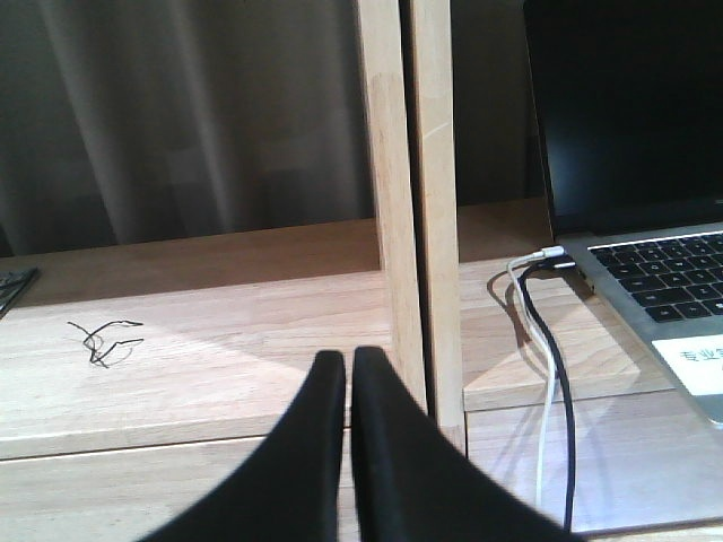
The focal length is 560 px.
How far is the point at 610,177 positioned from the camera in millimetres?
501

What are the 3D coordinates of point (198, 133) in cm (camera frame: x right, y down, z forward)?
(-17.4, -13.4, 65.7)

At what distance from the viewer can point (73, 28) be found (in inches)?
23.46

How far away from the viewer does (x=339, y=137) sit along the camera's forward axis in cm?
66.4

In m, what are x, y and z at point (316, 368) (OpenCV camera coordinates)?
(-0.006, 0.022, 0.103)

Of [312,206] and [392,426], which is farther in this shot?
[312,206]

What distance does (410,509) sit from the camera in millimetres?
63

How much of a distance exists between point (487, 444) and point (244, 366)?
0.174m

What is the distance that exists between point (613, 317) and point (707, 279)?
0.079 metres

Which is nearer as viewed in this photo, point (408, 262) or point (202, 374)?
point (408, 262)

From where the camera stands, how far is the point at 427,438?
0.076m

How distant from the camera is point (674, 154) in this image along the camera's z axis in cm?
49.9

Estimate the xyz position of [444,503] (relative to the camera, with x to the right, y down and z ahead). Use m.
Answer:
(0.011, 0.029, 0.065)

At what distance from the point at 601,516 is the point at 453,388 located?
7.12 inches

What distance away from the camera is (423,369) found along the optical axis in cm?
33.4

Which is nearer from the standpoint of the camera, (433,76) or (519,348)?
(433,76)

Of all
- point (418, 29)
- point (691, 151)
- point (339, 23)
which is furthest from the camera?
point (339, 23)

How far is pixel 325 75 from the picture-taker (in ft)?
2.082

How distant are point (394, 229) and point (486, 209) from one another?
1.185ft

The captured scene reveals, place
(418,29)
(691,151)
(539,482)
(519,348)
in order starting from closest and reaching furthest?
(418,29), (539,482), (519,348), (691,151)

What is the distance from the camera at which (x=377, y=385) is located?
8.3 centimetres

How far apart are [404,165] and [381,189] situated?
18 mm

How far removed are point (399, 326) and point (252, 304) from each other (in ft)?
0.633
